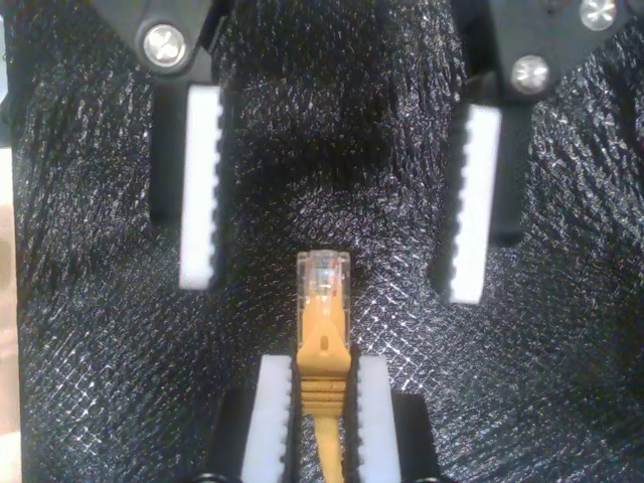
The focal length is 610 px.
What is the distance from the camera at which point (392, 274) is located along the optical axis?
467mm

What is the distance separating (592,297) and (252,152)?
279 millimetres

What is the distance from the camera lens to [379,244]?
0.471 metres

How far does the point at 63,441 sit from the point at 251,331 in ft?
0.530

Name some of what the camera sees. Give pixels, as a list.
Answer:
- plug (323,277)

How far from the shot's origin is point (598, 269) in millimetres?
462

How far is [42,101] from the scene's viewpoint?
0.482 meters

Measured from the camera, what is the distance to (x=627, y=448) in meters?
0.446

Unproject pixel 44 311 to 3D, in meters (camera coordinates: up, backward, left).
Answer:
(-0.055, -0.469, 0.216)

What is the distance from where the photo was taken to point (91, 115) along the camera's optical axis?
0.479 meters

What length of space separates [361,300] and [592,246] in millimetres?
178

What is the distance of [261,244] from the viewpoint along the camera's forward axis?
0.469 meters

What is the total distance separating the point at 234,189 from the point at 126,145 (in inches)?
3.58

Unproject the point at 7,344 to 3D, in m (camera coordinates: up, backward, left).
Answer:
(-0.080, -0.470, 0.245)

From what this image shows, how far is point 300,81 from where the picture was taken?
0.483 m
